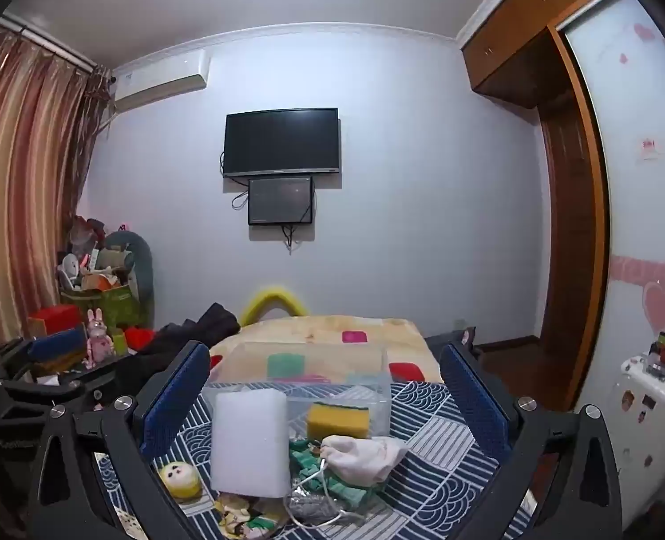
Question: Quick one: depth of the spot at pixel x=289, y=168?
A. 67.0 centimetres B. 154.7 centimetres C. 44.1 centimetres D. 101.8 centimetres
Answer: B

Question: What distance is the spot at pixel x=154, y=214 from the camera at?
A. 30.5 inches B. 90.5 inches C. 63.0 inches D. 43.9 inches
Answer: C

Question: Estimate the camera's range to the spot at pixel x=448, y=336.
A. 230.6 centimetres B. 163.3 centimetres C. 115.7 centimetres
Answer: B

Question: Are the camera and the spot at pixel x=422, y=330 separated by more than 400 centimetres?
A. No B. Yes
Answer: A

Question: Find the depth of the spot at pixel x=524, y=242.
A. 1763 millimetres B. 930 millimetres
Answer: A

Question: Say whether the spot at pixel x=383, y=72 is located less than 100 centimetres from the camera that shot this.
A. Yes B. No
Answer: B

